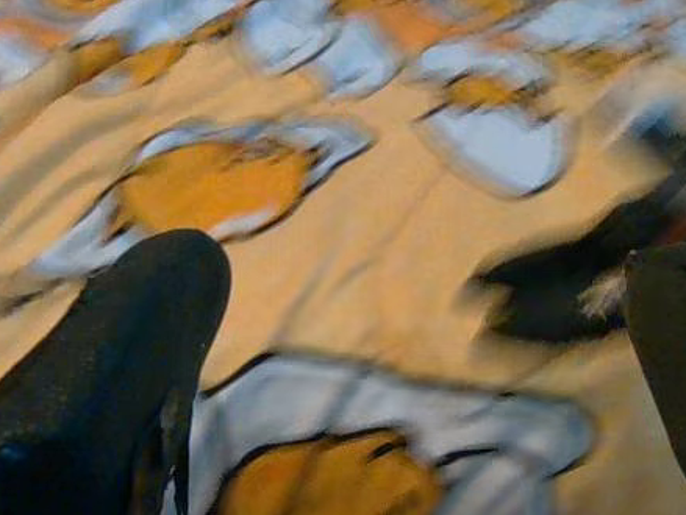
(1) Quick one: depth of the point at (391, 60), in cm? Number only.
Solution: 61.4
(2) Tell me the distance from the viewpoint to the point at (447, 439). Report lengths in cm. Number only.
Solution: 37.5
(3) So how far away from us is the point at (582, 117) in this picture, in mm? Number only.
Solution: 557
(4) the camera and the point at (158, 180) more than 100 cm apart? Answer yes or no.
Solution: No.
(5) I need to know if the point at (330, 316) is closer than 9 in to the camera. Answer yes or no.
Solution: No.
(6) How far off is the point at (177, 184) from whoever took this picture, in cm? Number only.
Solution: 45.3
